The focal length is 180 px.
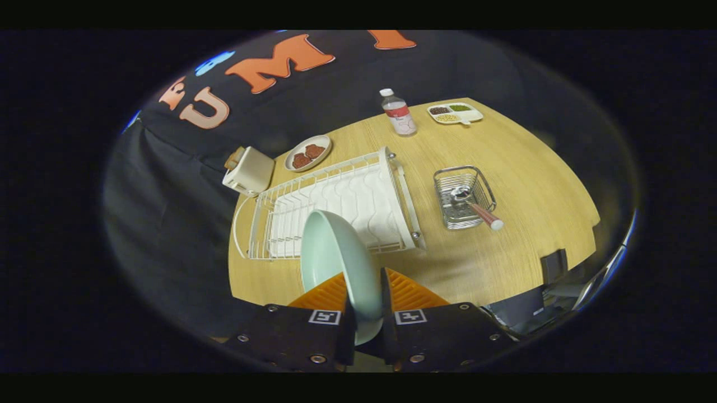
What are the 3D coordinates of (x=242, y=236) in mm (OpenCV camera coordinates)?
(-443, 116, 563)

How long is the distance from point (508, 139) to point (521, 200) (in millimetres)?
207

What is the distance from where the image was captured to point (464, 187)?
1.042 ft

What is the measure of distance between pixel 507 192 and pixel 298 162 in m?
0.613

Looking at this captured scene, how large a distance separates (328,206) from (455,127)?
424 mm

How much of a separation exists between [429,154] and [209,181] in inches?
42.22

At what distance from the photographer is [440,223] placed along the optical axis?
0.328 meters

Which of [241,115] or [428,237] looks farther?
[241,115]

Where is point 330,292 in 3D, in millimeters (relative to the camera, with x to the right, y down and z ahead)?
(-22, 62, 106)

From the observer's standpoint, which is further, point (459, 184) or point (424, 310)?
point (459, 184)

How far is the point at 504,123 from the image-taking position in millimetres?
352

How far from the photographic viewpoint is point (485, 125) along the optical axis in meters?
0.377

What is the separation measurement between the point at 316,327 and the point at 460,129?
0.540 m

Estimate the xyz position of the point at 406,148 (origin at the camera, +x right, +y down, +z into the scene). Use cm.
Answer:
(11.1, -18.0, 44.5)

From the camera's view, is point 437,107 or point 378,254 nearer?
point 378,254

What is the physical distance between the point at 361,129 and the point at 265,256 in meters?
0.551

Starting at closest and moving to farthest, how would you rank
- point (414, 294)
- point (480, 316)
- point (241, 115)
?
point (480, 316), point (414, 294), point (241, 115)

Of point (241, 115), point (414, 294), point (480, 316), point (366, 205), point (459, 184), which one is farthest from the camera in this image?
point (241, 115)

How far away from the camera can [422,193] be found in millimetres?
371

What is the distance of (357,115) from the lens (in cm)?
61.2

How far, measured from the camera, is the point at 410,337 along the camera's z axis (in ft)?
0.184

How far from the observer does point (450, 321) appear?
0.205ft

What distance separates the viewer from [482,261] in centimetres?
26.1
